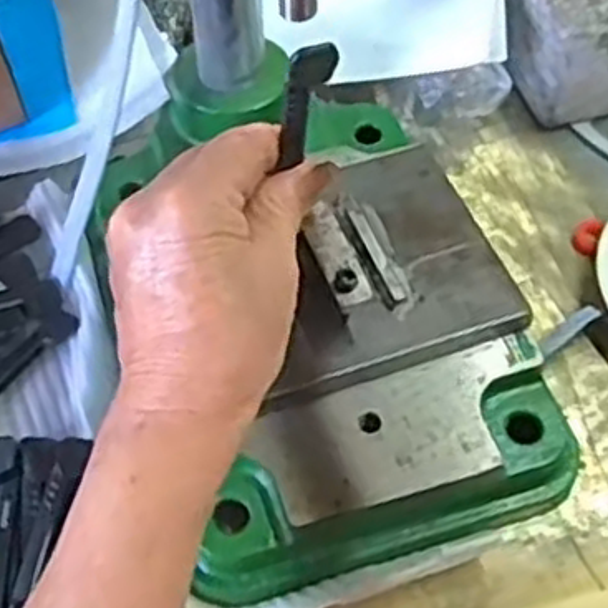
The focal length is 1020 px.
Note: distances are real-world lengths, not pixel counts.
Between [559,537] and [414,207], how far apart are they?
14.4 cm

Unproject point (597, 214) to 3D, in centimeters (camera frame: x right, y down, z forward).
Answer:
(14.1, -4.4, 49.9)

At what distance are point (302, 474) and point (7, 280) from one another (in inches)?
6.85

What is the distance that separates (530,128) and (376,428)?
0.22 meters

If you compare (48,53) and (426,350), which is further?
(48,53)

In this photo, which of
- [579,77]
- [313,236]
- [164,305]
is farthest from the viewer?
[579,77]

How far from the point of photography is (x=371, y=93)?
0.52 meters

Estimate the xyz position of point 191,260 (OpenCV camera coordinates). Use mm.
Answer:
(-35, -14, 319)

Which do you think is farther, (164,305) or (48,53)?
(48,53)

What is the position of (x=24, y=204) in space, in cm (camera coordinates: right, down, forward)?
(-13.7, -4.9, 48.9)

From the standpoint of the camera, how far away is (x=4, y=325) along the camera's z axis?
45.1 centimetres

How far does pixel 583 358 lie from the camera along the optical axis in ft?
1.49

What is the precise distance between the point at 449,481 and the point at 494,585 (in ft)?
0.15

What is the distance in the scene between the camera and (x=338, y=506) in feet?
1.24

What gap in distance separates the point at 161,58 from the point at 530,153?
0.636 ft

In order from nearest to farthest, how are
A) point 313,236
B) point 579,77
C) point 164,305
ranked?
point 164,305, point 313,236, point 579,77

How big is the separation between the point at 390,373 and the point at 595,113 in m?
0.20

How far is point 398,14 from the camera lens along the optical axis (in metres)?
0.54

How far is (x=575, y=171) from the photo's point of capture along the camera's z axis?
0.52 meters

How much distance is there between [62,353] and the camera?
450 mm

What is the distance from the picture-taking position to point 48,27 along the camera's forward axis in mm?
542

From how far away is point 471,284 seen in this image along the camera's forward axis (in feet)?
1.37
